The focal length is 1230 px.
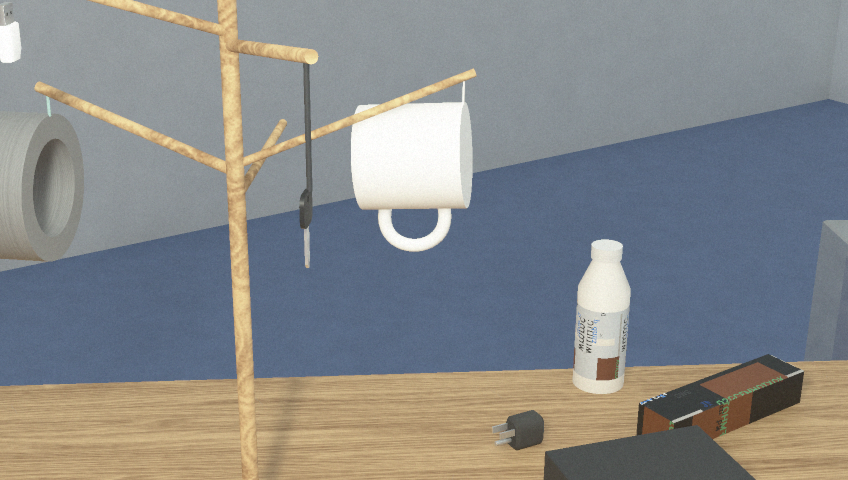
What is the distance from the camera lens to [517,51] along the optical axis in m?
3.833

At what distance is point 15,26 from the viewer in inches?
28.44

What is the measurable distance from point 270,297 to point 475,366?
0.598m

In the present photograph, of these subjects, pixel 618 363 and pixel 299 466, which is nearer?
pixel 299 466

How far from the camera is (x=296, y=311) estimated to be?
2.898 metres

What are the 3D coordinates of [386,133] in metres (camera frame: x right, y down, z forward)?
(-0.027, -0.076, 0.878)

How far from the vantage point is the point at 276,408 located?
1191mm

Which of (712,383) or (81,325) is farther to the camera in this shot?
(81,325)

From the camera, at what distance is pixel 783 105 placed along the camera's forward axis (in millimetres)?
4638

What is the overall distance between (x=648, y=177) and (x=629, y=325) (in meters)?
1.112

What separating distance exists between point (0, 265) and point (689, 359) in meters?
1.711

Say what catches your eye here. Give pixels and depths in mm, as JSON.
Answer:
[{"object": "box", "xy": [725, 398], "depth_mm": 1142}]

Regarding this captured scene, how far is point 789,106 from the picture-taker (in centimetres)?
466.0

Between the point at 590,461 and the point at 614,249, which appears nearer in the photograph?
the point at 590,461

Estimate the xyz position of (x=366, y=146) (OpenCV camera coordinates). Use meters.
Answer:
(-0.041, -0.067, 0.878)

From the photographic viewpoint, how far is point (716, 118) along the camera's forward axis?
444.9 cm

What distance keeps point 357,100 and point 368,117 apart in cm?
269.8

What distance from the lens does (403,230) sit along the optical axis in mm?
3403
